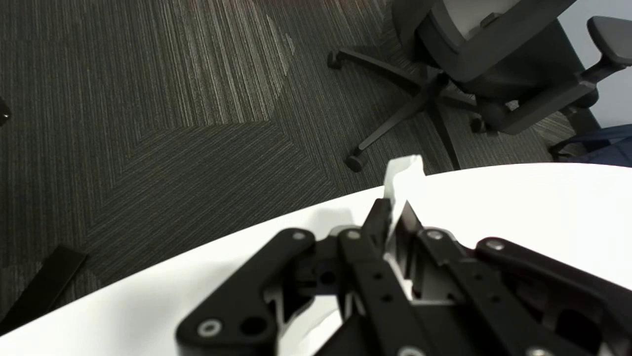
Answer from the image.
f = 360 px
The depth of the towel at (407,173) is 17.3 centimetres.
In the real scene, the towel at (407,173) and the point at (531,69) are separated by 86.4 centimetres, point to point.
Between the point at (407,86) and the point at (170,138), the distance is 79.3 centimetres.
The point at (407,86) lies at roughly 126.1 centimetres from the camera.
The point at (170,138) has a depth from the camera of 102.0 centimetres.
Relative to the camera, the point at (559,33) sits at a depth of 97.9 centimetres.
